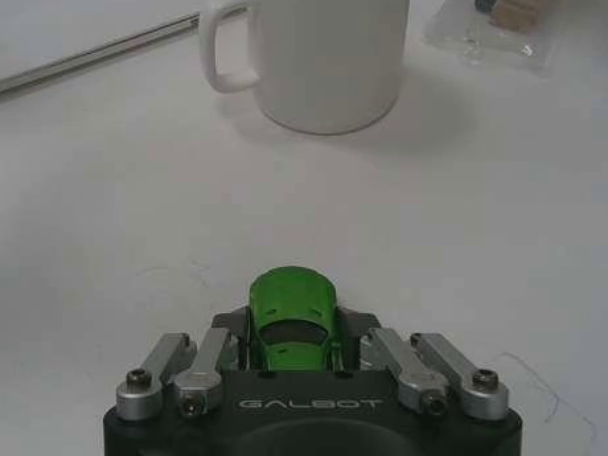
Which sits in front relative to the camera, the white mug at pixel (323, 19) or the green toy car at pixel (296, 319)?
green toy car
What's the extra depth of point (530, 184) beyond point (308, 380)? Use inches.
5.8
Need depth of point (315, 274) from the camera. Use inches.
8.4
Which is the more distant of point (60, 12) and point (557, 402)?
point (60, 12)
